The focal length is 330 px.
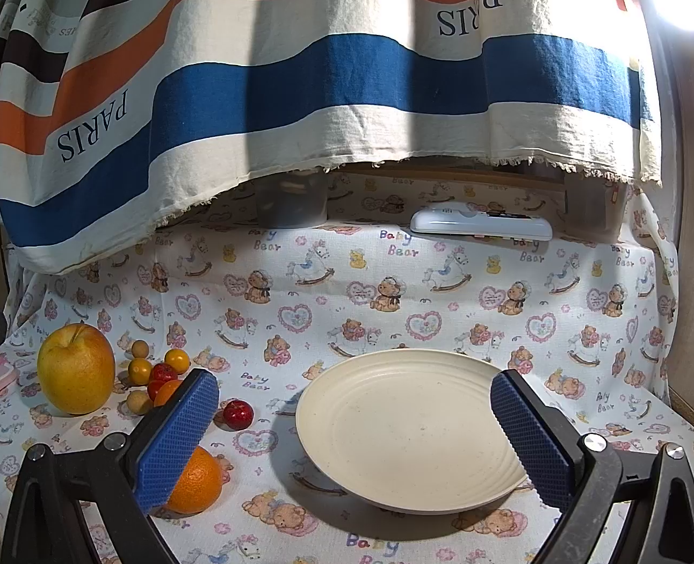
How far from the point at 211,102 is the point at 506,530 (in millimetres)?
368

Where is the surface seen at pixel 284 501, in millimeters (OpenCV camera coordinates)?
(-41, 144, 179)

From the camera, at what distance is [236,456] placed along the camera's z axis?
0.710 feet

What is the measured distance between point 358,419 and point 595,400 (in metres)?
0.267

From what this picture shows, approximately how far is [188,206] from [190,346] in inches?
8.01

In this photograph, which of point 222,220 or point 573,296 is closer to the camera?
point 573,296

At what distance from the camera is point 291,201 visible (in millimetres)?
326

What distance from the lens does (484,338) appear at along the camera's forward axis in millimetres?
324

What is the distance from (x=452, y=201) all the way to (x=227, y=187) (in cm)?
28.0

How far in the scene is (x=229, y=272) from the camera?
33.4cm

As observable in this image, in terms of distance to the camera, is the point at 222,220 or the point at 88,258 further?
the point at 222,220

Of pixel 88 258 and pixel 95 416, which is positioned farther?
pixel 88 258

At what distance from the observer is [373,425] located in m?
0.250

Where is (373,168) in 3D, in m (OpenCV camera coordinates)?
(0.035, -0.152, 0.426)

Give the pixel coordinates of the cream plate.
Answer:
[409,429]

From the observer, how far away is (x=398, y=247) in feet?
1.010

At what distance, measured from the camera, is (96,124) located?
27.0cm

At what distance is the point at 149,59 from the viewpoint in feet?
0.773
